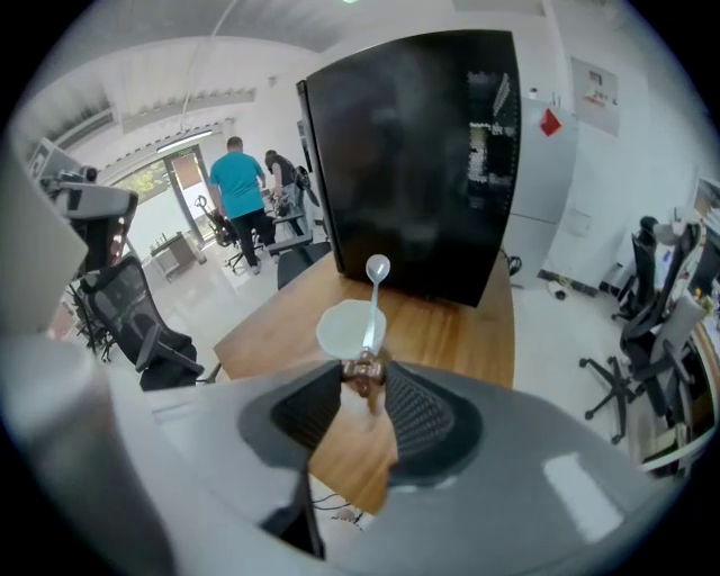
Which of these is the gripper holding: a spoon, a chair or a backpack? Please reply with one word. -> Spoon
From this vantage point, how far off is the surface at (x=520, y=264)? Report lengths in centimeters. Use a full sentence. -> The estimated depth of the surface at (x=520, y=264) from the camera is 45.9 centimetres.
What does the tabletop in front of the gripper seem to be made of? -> It seems to be made of wood.
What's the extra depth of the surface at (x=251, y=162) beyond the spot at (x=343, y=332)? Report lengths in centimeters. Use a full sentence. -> The difference in camera distance, the surface at (x=251, y=162) minus the spot at (x=343, y=332), is 116.4 centimetres.
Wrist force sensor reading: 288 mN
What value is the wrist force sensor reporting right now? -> The wrist force sensor is reporting 288 mN.
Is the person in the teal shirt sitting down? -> No, they're standing.
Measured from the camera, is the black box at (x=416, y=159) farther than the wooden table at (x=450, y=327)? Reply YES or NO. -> NO
